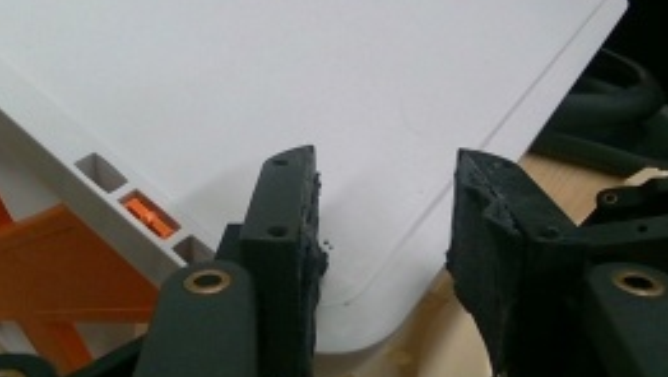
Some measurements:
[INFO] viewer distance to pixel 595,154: 0.433 meters
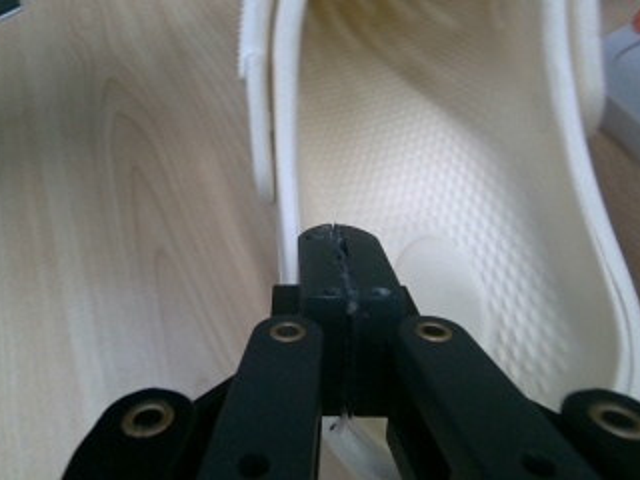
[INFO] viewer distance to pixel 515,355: 0.128 meters
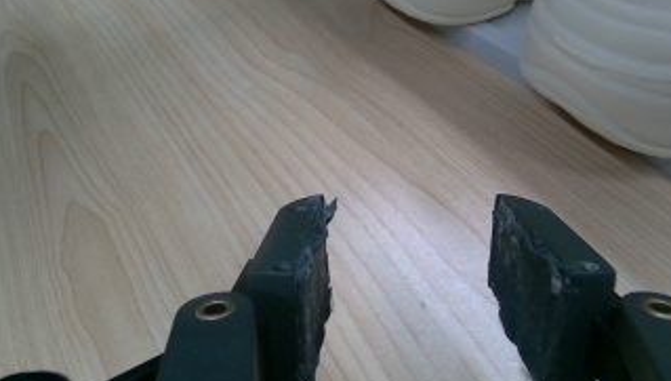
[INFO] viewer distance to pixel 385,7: 0.249 meters
